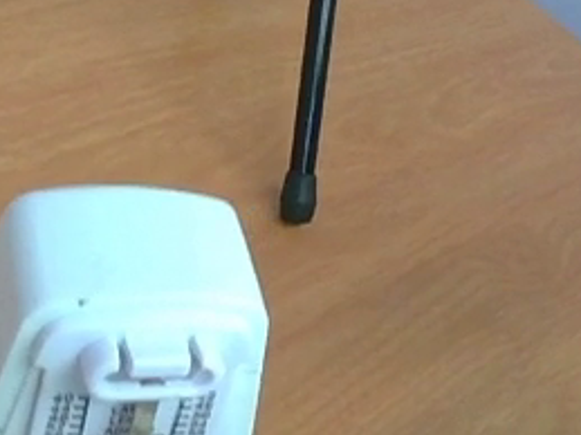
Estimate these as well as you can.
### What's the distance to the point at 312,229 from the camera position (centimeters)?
Roughly 45.4 centimeters.

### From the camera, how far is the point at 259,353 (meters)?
I'd say 0.137 meters.

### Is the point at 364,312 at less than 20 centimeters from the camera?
No.

